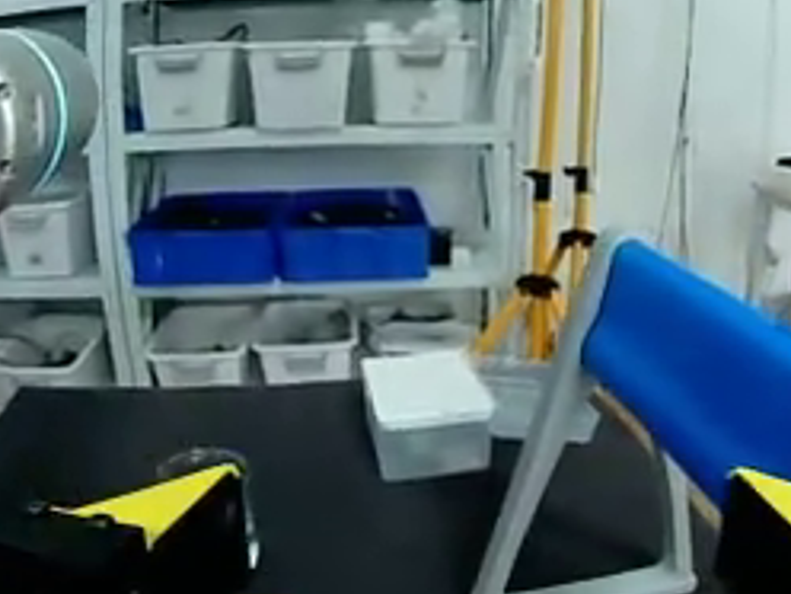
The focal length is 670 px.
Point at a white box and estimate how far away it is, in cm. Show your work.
Pixel: (428, 403)
Edges: (371, 422), (491, 407)
Apparent span = √((491 − 371)² + (422 − 407)²) = 121 px
Real span ≈ 10.6 cm
Distance = focal length × real span / apparent span = 670 × 10.6 / 121 = 58.7 cm
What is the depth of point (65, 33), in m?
1.82
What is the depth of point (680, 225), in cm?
268.0
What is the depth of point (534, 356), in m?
1.94
